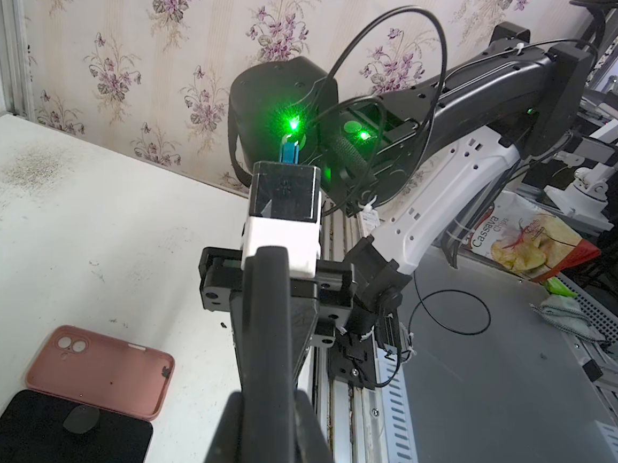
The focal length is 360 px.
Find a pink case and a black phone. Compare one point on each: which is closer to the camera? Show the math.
Pink case: at (103, 367), depth ≈ 42.4 cm
Black phone: at (66, 444), depth ≈ 35.5 cm
Comparison: 35.5 < 42.4
Closer to the camera: black phone
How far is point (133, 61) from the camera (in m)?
0.756
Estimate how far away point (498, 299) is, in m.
0.742
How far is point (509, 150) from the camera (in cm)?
41.4
